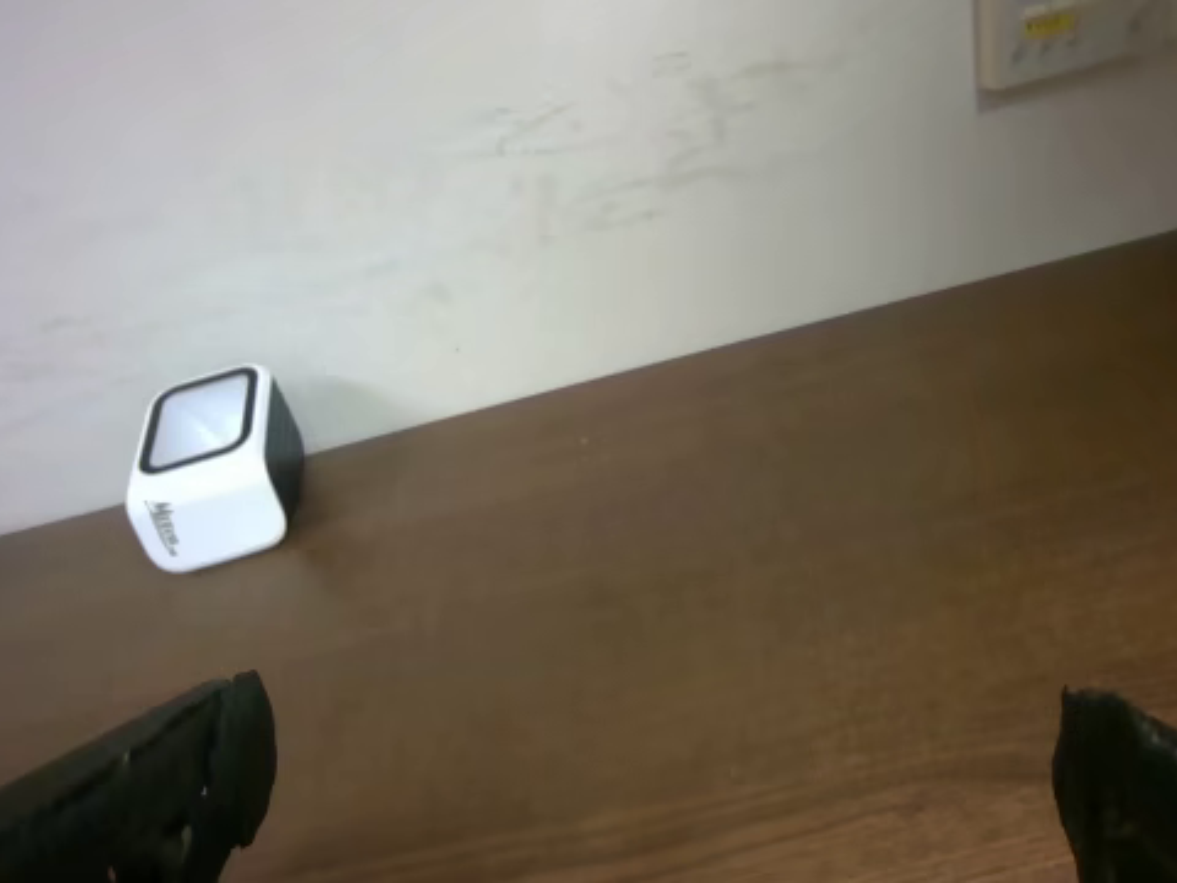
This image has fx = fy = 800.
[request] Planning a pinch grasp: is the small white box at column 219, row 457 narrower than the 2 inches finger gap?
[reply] Nope.
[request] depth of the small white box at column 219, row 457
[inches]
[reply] Approx. 19.7 inches.
